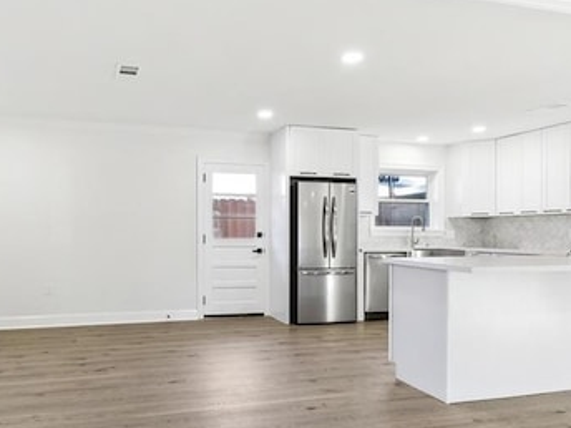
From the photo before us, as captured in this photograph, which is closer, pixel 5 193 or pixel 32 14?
pixel 32 14

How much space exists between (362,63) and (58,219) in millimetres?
3917

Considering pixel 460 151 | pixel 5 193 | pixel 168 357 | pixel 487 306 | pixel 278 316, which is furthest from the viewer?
pixel 460 151

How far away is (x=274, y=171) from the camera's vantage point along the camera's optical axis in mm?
6493

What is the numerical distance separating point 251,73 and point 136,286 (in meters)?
3.17

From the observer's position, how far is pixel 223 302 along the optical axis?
6325mm

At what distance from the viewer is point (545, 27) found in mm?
3399

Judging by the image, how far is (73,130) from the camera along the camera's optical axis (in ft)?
18.5

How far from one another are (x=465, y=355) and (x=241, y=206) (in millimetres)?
3771

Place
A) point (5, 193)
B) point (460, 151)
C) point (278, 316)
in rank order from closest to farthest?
point (5, 193)
point (278, 316)
point (460, 151)

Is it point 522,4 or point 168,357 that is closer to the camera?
point 522,4

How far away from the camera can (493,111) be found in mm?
5706

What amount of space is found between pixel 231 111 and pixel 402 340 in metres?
3.04

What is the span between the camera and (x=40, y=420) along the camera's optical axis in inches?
104

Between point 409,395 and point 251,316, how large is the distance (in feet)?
10.9

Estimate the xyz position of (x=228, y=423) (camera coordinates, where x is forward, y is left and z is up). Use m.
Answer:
(2.76, 0.35, -1.26)

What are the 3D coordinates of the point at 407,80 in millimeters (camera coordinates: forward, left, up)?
(4458, -1034, 1165)

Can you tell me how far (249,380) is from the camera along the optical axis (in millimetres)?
3633

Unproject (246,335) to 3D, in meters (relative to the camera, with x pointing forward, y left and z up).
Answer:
(5.23, 0.46, -1.37)

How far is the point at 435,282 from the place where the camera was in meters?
3.48

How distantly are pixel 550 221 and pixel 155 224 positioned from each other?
5249mm

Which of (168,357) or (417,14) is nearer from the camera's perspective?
(417,14)

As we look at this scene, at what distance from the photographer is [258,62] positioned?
3848 mm
